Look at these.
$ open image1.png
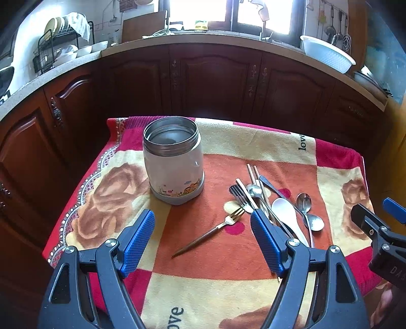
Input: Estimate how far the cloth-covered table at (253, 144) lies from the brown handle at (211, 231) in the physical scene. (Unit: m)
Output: approx 0.232 meters
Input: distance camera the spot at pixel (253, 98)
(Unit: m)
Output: About 0.660 meters from the camera.
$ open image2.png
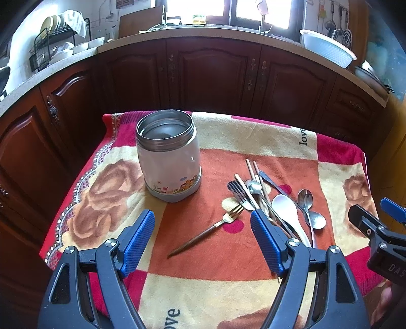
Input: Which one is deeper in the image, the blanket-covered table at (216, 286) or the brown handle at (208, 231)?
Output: The brown handle is further away.
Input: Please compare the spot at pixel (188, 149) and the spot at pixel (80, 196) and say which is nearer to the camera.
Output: The spot at pixel (188, 149).
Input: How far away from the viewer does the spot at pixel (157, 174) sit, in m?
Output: Its depth is about 0.217 meters.
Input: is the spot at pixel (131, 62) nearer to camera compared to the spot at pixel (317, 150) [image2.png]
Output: No
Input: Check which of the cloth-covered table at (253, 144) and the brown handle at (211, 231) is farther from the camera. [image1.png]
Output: The cloth-covered table, it's more distant.
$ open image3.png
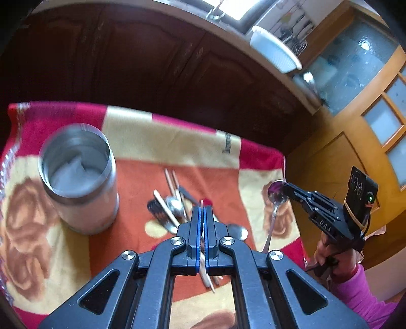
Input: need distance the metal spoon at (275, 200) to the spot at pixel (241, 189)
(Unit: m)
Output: It's about 0.152 meters.
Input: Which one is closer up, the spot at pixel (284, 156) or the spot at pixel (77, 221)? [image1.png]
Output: The spot at pixel (77, 221), I think.
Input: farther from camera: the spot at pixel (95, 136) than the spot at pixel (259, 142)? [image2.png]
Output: Yes
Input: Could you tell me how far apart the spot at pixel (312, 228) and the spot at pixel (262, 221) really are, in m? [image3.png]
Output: approx 0.735 meters
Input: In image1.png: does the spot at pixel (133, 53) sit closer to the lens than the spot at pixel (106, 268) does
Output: No
